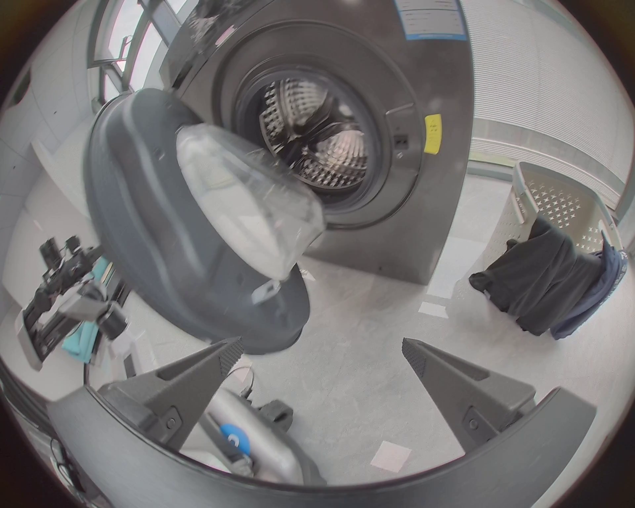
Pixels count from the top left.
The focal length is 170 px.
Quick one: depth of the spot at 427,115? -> Looks like 15.6 cm.
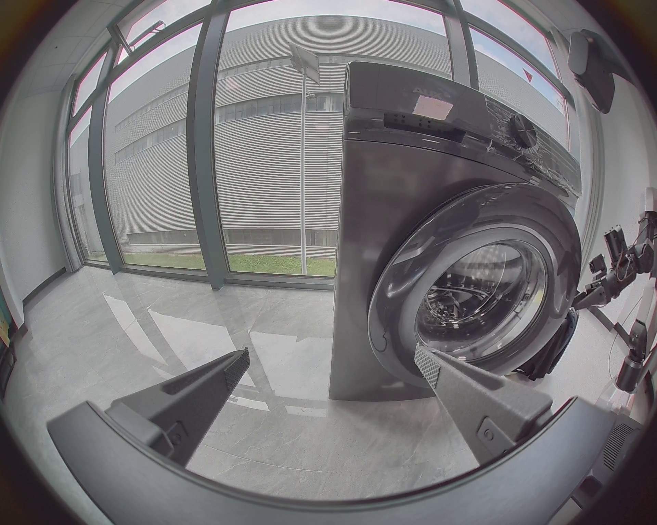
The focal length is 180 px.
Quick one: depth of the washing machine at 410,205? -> Looks like 23.5 cm.
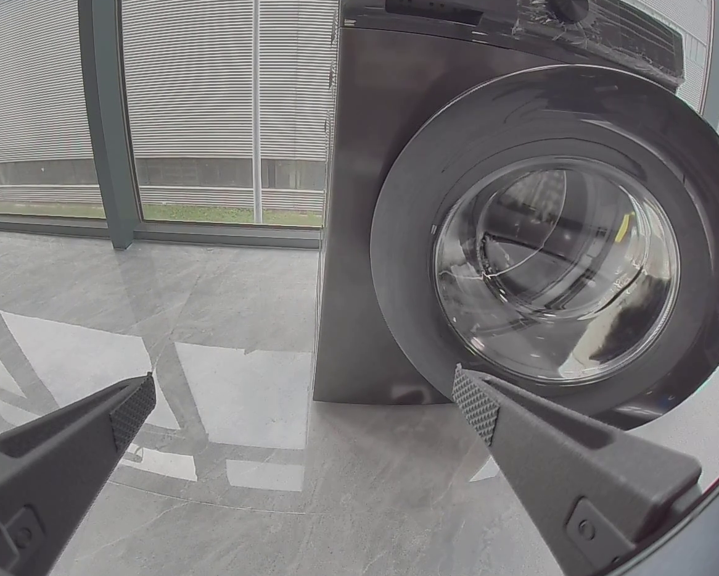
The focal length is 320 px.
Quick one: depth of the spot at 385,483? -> Looks like 60.8 cm.
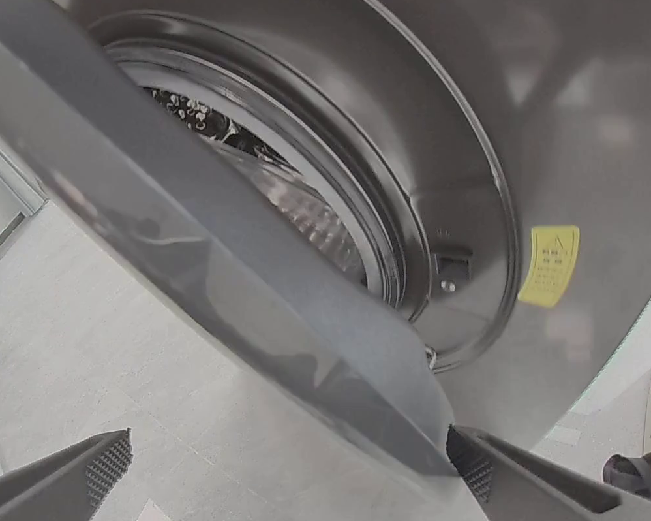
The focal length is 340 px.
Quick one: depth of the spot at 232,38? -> Looks like 11.8 cm.
